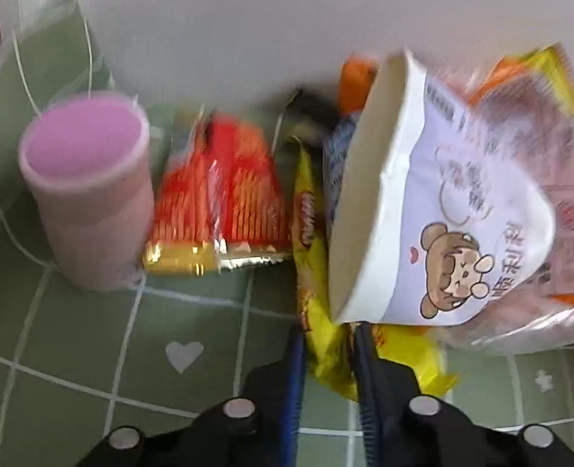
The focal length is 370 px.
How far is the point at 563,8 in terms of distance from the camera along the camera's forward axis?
148 mm

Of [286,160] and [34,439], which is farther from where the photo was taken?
[286,160]

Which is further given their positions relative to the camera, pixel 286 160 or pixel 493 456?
pixel 286 160

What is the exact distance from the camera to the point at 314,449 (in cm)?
12.1

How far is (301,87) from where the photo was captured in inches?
8.89

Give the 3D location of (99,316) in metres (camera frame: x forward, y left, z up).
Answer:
(0.132, 0.075, -0.031)

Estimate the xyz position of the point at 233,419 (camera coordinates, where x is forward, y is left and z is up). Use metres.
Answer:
(0.072, 0.012, -0.039)

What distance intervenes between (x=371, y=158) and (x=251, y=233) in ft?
0.208

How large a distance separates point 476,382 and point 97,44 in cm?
30.1

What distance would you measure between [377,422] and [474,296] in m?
0.075

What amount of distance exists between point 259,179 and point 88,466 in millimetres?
139

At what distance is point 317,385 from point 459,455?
85 mm

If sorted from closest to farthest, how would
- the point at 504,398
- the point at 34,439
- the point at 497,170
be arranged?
the point at 34,439
the point at 497,170
the point at 504,398

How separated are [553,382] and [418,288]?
129 mm

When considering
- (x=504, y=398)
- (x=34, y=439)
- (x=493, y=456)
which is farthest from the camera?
(x=504, y=398)

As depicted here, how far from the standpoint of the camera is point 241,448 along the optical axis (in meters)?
0.068

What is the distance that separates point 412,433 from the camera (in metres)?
0.069

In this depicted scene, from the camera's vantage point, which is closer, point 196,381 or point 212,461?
point 212,461

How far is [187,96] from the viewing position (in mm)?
222

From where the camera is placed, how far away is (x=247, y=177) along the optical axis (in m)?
0.170

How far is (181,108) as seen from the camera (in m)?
0.213

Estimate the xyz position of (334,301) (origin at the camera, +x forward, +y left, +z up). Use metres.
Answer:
(0.126, -0.016, -0.023)

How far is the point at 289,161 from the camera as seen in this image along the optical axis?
0.205 m
